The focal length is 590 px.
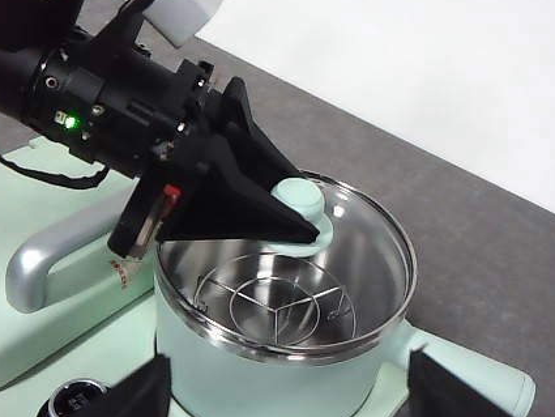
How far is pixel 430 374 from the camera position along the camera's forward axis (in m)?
0.11

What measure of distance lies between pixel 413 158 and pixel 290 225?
44.6 centimetres

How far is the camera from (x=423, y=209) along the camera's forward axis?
2.117 ft

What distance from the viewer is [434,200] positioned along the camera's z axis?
66.1cm

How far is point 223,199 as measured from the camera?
0.30m

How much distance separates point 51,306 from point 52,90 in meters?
0.15

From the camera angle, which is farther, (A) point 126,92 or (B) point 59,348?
(B) point 59,348

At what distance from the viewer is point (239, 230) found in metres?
0.31

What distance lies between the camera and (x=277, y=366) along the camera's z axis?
0.30 m

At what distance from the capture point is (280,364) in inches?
11.80

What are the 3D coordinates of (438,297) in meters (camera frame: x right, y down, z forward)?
(0.150, 0.083, 0.544)

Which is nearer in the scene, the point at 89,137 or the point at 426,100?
the point at 89,137

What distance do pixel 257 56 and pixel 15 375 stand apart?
1.968ft

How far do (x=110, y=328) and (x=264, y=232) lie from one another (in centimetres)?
15.0

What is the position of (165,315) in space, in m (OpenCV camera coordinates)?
(-0.064, 0.061, 0.333)

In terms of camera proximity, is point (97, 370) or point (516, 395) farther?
point (97, 370)

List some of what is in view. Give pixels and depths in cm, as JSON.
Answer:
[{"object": "knob", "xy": [301, 199], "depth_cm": 32.4}, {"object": "pot", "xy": [251, 382], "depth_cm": 31.1}]

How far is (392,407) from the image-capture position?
1.260ft
